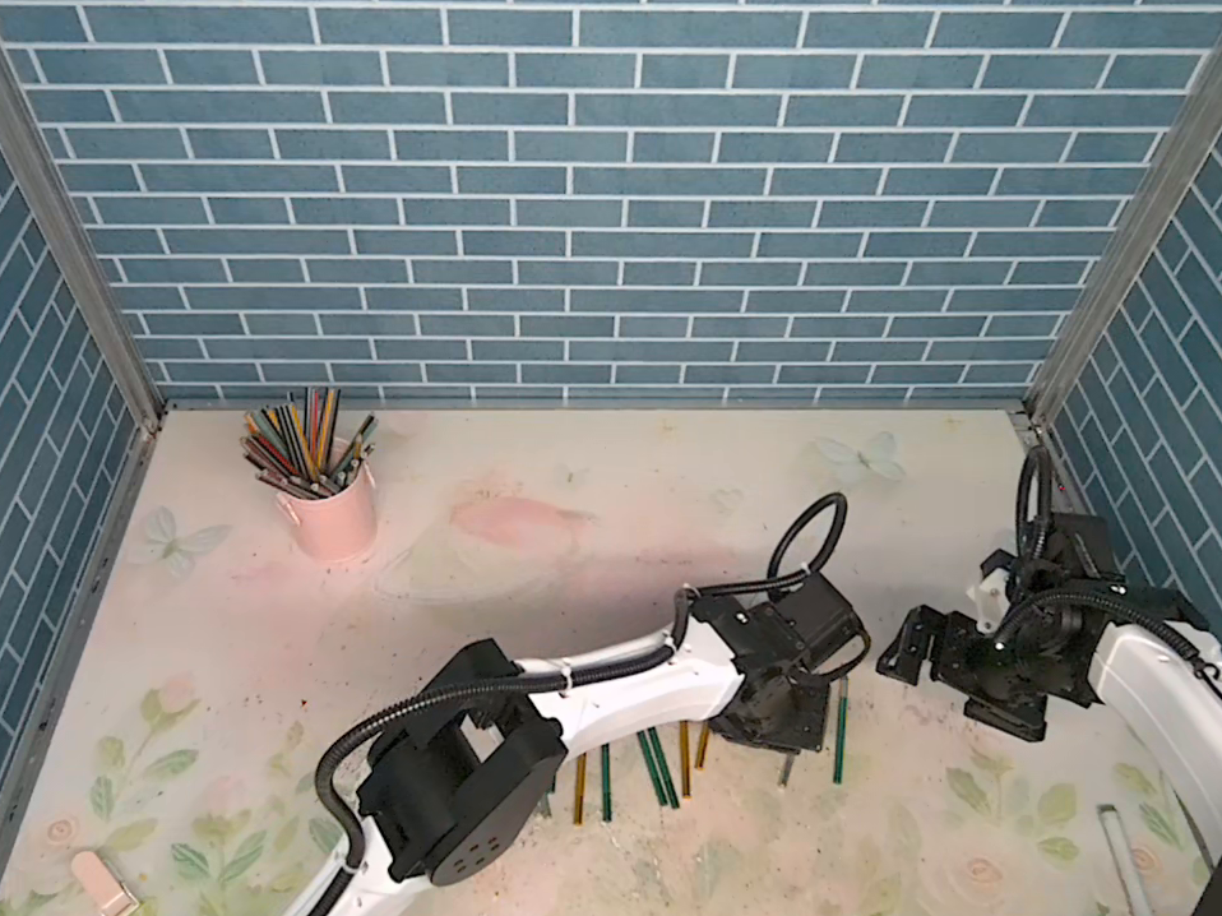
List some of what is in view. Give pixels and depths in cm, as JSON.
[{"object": "pink metal pencil cup", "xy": [339, 526], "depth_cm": 102.4}, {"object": "coloured pencils bundle", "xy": [292, 442], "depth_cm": 100.0}, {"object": "pink eraser", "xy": [111, 897], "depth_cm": 81.5}]
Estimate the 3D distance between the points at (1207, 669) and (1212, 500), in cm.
50.7
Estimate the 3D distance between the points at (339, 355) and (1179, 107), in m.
0.977
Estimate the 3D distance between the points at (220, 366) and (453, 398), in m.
0.305
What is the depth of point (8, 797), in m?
0.947
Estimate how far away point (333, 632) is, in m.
1.022
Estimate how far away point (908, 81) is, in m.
0.938
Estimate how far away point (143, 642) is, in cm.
101.4
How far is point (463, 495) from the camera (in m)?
1.146
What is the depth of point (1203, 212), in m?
0.973
